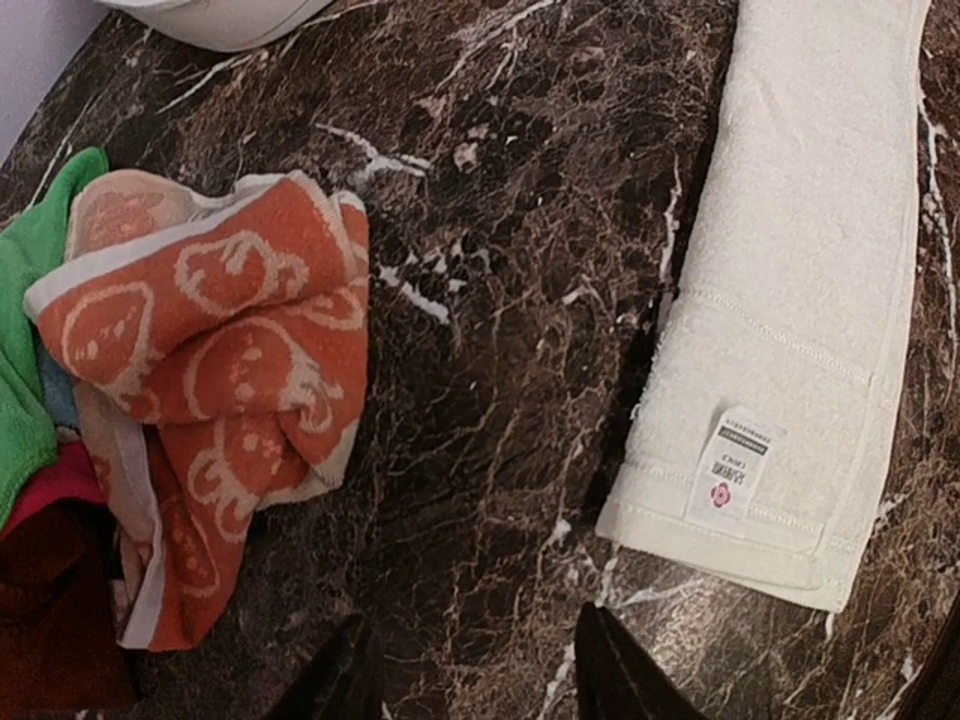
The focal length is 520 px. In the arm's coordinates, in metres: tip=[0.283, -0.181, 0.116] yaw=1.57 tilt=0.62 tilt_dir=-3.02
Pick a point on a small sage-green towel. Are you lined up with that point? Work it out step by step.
Small sage-green towel: pixel (35, 239)
Where the gripper would land if lowered straight down: (501, 548)
Gap right in the picture ≈ -0.243 m
Gap up in the picture ≈ 0.144 m
Picture right, in the arm's axes = (cos(yaw), sin(yaw)) = (cos(1.57), sin(1.57)) = (0.001, 1.000)
Picture up, in the arm's axes = (-sin(yaw), cos(yaw)) = (-1.000, 0.001)
Move = gap right × picture right + gap up × picture up = -0.243 × (0.001, 1.000) + 0.144 × (-1.000, 0.001) = (-0.144, -0.243) m
Goal = tip + move = (0.283, -0.181) + (-0.144, -0.243) = (0.139, -0.424) m
Length of the move = √((-0.144)² + (-0.243)²) = 0.282 m
Lined up (within 0.02 m)? 0.282 ≥ 0.02, so no
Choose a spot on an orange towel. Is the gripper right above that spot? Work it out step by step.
Orange towel: pixel (207, 318)
Where the gripper would land if lowered straight down: (501, 548)
Gap right in the picture ≈ -0.096 m
Gap up in the picture ≈ 0.083 m
Picture right, in the arm's axes = (cos(yaw), sin(yaw)) = (cos(1.57), sin(1.57)) = (0.001, 1.000)
Picture up, in the arm's axes = (-sin(yaw), cos(yaw)) = (-1.000, 0.001)
Move = gap right × picture right + gap up × picture up = -0.096 × (0.001, 1.000) + 0.083 × (-1.000, 0.001) = (-0.083, -0.096) m
Goal = tip + move = (0.283, -0.181) + (-0.083, -0.096) = (0.200, -0.277) m
Length of the move = √((-0.083)² + (-0.096)²) = 0.127 m
Lined up (within 0.02 m)? 0.127 ≥ 0.02, so no
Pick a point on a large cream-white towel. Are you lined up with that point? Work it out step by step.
Large cream-white towel: pixel (752, 479)
Where the gripper would land if lowered straight down: (501, 548)
Gap right in the picture ≈ 0.104 m
Gap up in the picture ≈ 0.022 m
Picture right, in the arm's axes = (cos(yaw), sin(yaw)) = (cos(1.57), sin(1.57)) = (0.001, 1.000)
Picture up, in the arm's axes = (-sin(yaw), cos(yaw)) = (-1.000, 0.001)
Move = gap right × picture right + gap up × picture up = 0.104 × (0.001, 1.000) + 0.022 × (-1.000, 0.001) = (-0.022, 0.104) m
Goal = tip + move = (0.283, -0.181) + (-0.022, 0.104) = (0.261, -0.077) m
Length of the move = √((-0.022)² + 0.104²) = 0.106 m
Lined up (within 0.02 m)? 0.106 ≥ 0.02, so no
